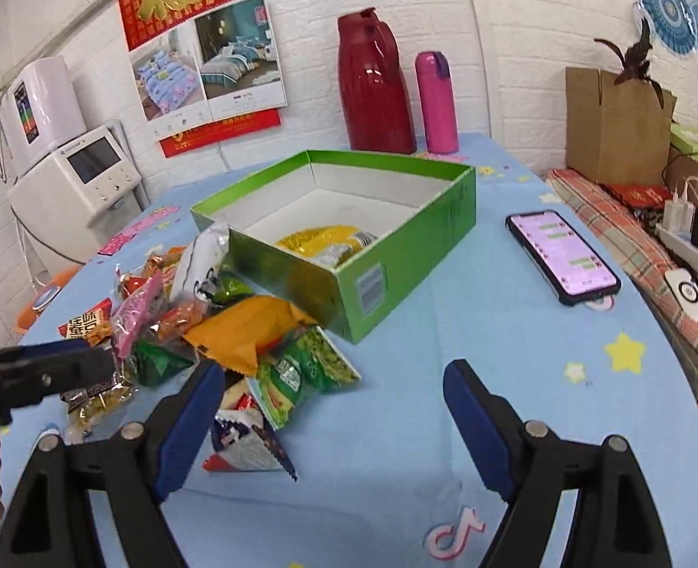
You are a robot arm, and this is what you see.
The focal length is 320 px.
For this image, determine the depth of pixel (304, 503). Answer: 150 millimeters
Is pixel (464, 246) nearer to the point the photo was taken from than pixel (155, 380)? Answer: no
In this picture, how far from the camera is pixel (444, 545)? Answer: 118 millimeters
Need the farther of pixel (393, 369) and pixel (560, 422) from the camera. Answer: pixel (393, 369)
Give me the range from the camera to pixel (401, 334). Answer: 238 millimeters
Checking: how far is pixel (560, 422) from pixel (304, 503)? Answer: 158 millimeters
